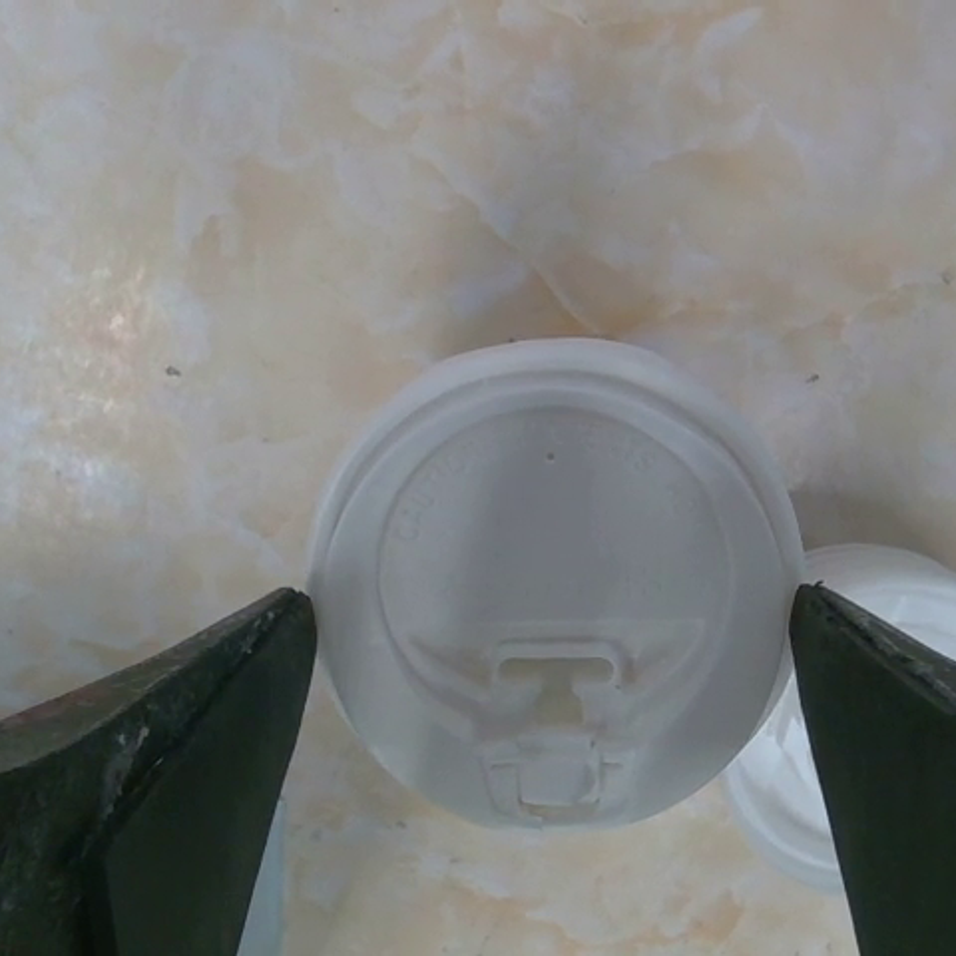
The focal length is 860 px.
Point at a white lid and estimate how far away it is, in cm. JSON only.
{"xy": [558, 546], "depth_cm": 14.1}
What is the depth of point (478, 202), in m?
0.242
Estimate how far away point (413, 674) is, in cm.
14.6
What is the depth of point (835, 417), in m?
0.256
